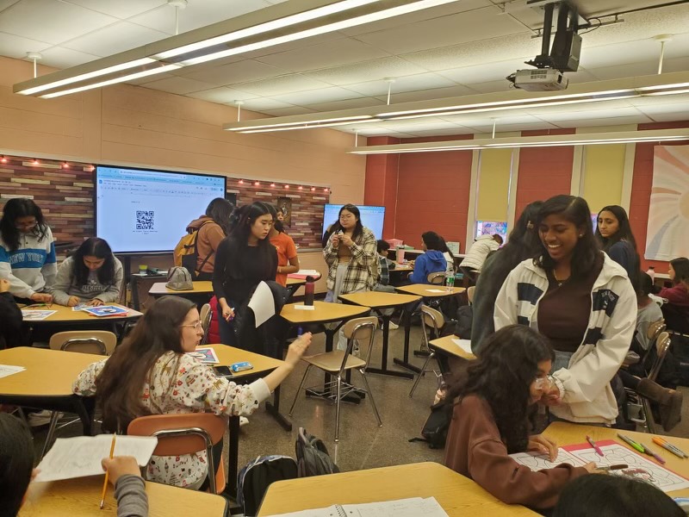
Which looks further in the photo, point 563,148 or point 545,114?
point 563,148

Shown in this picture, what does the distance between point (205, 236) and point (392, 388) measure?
237 cm

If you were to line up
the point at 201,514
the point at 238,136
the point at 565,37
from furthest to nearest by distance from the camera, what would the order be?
the point at 238,136, the point at 565,37, the point at 201,514

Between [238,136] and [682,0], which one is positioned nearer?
[682,0]

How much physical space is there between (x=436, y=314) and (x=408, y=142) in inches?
218

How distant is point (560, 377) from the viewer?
1873 millimetres

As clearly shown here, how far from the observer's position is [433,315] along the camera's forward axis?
448 centimetres

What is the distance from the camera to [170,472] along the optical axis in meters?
1.90

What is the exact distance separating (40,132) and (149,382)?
4.64 metres

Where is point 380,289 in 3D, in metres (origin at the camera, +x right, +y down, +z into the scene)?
(0.43, 0.38, 5.91)

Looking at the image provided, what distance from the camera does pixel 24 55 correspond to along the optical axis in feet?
16.3

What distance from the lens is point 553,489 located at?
138 cm

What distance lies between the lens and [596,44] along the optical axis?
4031 millimetres

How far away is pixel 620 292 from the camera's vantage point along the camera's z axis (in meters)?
1.93

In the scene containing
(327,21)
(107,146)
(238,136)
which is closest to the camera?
(327,21)

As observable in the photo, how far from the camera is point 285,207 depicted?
26.3 ft

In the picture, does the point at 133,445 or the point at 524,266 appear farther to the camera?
the point at 524,266

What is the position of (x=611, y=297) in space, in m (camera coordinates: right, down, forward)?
(1.05, 0.15, 1.92)

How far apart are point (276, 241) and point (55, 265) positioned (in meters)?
2.05

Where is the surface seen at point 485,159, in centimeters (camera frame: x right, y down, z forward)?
(247, -173, 859)

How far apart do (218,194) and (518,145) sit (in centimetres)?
419

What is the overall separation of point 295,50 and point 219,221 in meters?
1.89

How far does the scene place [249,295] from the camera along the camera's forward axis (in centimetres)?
362
